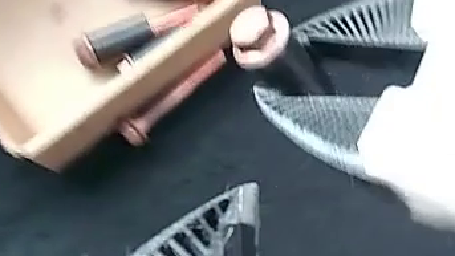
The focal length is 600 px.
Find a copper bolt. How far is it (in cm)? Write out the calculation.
Pixel: (135, 129)
Opposite edges: (126, 139), (206, 59)
Size in pixels = √((206 − 126)² + (139 − 59)²) = 113 px
True size ≈ 6.8 cm
Depth = focal length × true size ÷ size in pixels = 600 × 6.8 ÷ 113 = 36.1 cm
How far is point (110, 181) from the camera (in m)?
0.352
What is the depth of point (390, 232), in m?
0.346
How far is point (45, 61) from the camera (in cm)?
37.1
